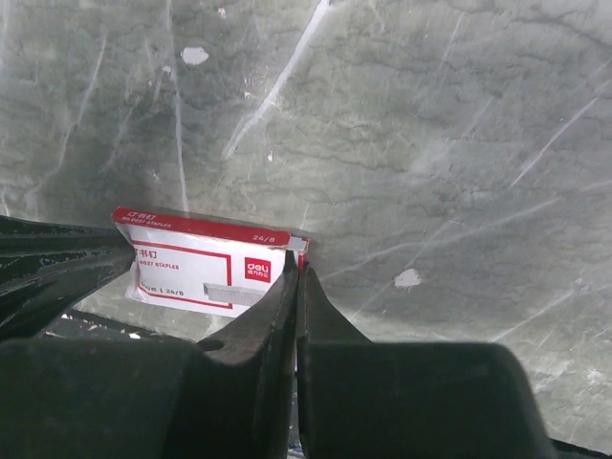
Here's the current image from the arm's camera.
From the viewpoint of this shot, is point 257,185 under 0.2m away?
yes
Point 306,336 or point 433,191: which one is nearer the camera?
point 306,336
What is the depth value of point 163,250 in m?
0.144m
